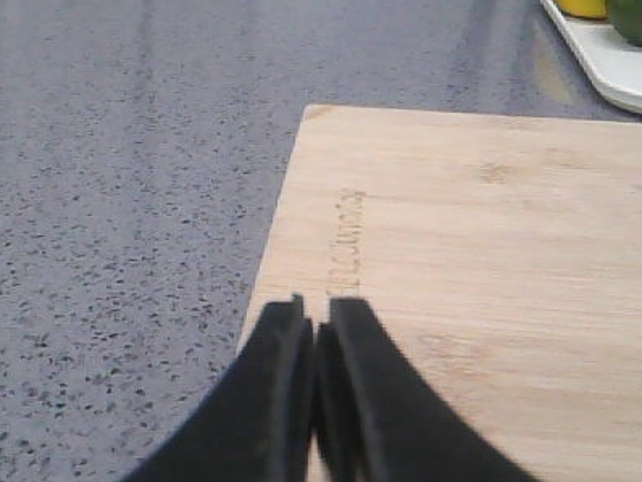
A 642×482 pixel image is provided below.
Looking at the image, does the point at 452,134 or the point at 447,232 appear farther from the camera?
the point at 452,134

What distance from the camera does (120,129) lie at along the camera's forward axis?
0.372 metres

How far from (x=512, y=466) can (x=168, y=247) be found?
0.220 m

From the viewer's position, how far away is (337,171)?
0.302 metres

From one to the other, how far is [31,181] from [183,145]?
0.223 feet

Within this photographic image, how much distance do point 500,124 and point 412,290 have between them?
142 mm

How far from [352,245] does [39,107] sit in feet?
0.705

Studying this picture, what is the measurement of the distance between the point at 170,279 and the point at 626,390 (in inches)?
5.62

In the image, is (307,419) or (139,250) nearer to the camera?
(307,419)

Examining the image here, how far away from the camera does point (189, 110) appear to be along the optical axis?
39.7 centimetres

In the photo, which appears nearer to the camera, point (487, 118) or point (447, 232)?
point (447, 232)

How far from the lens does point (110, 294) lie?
0.257 metres

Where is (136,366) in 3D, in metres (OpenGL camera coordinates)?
(-0.052, -0.035, -0.228)

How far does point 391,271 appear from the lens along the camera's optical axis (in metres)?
0.244

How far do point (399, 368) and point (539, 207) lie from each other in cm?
20.0

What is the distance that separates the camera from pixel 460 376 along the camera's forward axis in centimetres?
20.6

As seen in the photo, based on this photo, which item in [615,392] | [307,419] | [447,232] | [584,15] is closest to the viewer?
[307,419]

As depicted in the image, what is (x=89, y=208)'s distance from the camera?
0.306 m

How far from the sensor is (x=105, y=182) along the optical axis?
1.065 feet

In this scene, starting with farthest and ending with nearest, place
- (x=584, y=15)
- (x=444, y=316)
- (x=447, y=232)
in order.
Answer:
(x=584, y=15), (x=447, y=232), (x=444, y=316)

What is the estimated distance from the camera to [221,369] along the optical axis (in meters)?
0.227

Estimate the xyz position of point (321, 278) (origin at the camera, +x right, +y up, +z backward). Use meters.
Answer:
(0.000, -0.011, -0.240)

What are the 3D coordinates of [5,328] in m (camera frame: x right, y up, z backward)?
(-0.094, -0.026, -0.241)
